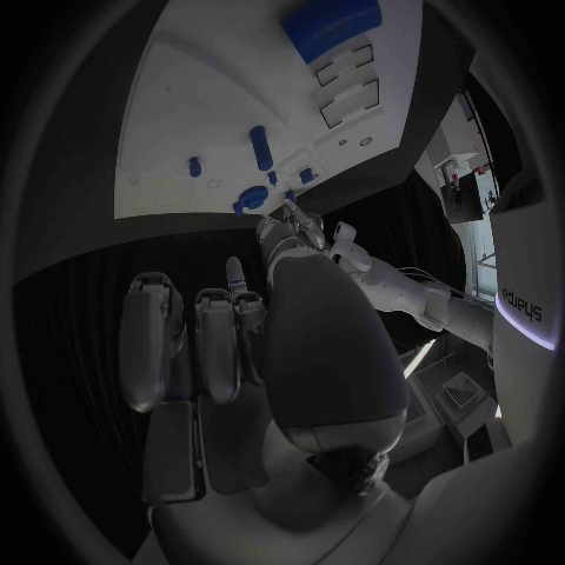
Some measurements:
(1) Estimate the distance from the camera to the spot at pixel (341, 150).
Solution: 8.9 in
(2) The spot at pixel (361, 184) — depth?
Solution: 18.2 in
(3) Which one is farther, camera-wise: the spot at pixel (347, 173) or the spot at pixel (325, 168)?
Solution: the spot at pixel (347, 173)
(4) Which is the far one, the spot at pixel (236, 124) or the spot at pixel (240, 159)?
Solution: the spot at pixel (240, 159)
(5) distance camera the spot at pixel (198, 134)
Solution: 4.4 in
(6) Judging from the image, how far is the spot at pixel (325, 168) from the spot at pixel (347, 173)?
Solution: 4.4 in
(7) Between the spot at pixel (240, 159) and the spot at pixel (341, 150), what's the distance?
Solution: 6.9 in
(8) Roughly how far is the spot at pixel (361, 184) from the spot at pixel (236, 124) in the actual scene?
Solution: 19.5 in
